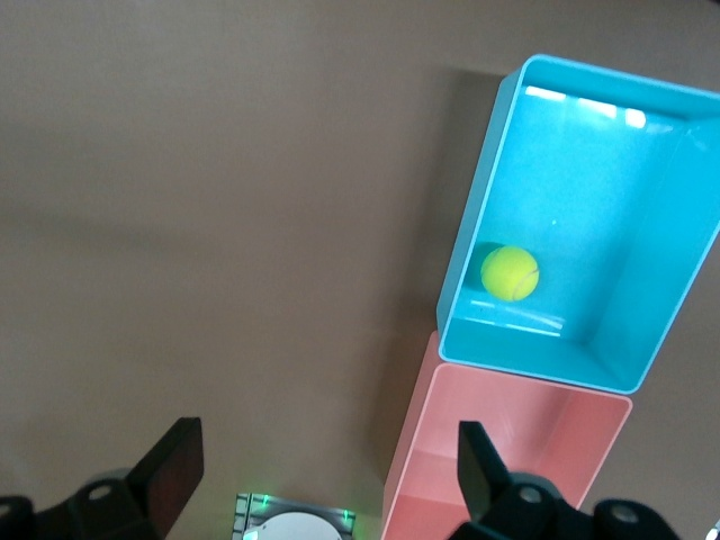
The lateral shift required before the jaws line up with the tennis ball near (511, 272) is 7.3 inches right.
The photo places the tennis ball near (511, 272) at a depth of 19.8 inches.
In my own camera frame, to point at the tennis ball near (511, 272) I have to go up.
